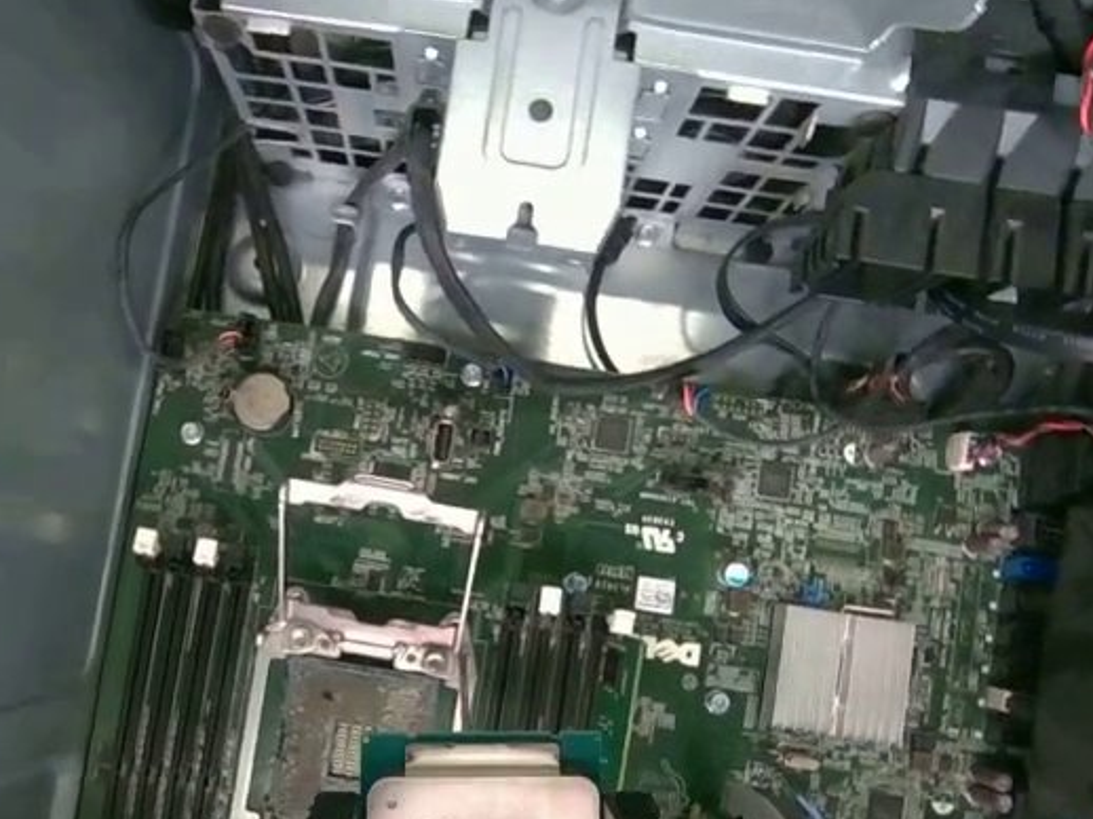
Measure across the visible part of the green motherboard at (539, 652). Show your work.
Physical size ≈ 30.1 cm
Endpoints: (114, 603), (982, 705)
Size in pixels = √((982 − 114)² + (705 − 603)²) = 874 px
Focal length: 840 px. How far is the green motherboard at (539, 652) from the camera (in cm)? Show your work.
Depth = focal length × physical size ÷ size in pixels = 840 × 30.1 ÷ 874 = 28.9 cm
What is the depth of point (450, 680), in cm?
28.5
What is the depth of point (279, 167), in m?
0.31
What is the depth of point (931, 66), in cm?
21.6
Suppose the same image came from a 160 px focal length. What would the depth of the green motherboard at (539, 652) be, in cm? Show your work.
Depth = focal length × physical size ÷ size in pixels = 160 × 30.1 ÷ 874 = 5.5 cm
